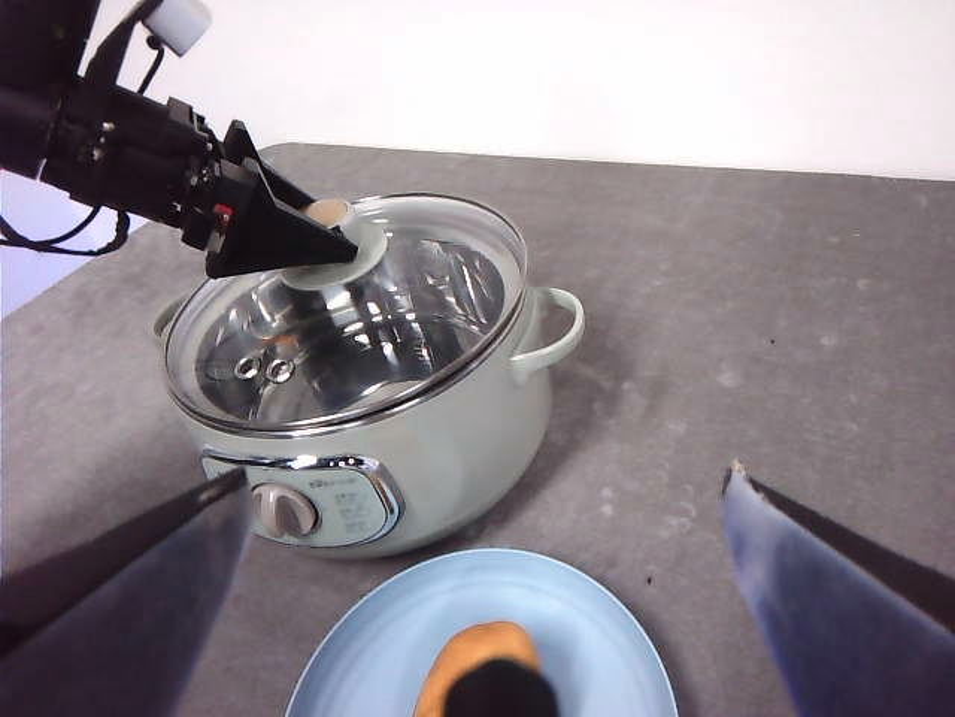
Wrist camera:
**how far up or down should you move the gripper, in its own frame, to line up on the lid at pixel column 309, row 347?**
0.106 m down

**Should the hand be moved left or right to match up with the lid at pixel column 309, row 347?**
left

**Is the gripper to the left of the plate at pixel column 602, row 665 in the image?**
yes

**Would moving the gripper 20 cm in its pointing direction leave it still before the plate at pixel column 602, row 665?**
no

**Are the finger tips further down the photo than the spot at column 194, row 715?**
no

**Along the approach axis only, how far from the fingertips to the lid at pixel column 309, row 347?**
0.364 m

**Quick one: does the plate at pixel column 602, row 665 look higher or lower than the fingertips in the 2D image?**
lower

